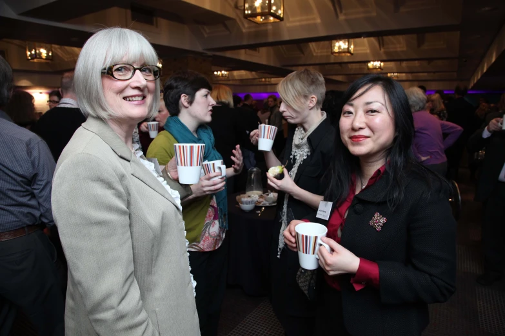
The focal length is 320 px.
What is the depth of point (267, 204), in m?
2.943
